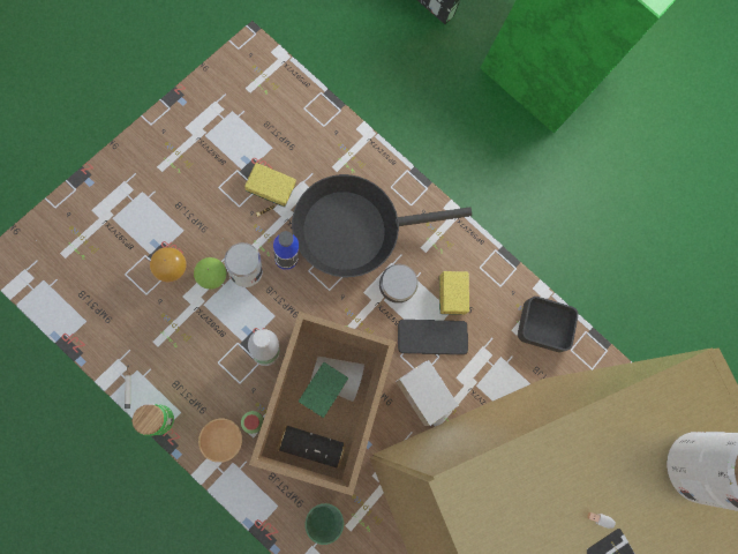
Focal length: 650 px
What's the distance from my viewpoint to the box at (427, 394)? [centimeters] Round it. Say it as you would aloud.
One hundred thirty-eight centimetres.
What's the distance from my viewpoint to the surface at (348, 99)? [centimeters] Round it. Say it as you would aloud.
Two hundred thirty-two centimetres.
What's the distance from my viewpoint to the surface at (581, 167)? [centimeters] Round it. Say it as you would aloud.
Two hundred thirty-seven centimetres.
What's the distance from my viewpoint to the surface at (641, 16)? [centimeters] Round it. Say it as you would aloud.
One hundred seventy-four centimetres.
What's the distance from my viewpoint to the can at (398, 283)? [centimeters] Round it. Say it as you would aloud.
One hundred forty-five centimetres.
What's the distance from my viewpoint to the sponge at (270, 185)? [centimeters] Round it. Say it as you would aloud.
One hundred forty-seven centimetres.
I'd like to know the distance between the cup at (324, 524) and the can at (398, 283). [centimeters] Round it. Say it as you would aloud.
Fifty-three centimetres.
